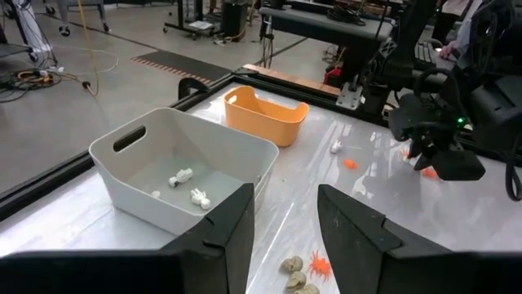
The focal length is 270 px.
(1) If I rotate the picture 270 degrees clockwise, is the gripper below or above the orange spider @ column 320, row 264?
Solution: below
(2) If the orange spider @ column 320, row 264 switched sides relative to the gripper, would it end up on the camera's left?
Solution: yes
